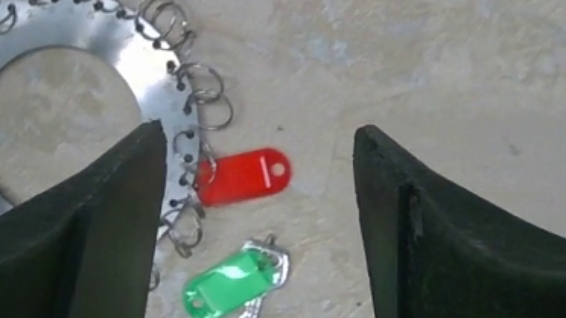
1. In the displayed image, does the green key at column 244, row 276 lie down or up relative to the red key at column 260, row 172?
down
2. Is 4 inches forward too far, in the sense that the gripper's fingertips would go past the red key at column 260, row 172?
yes
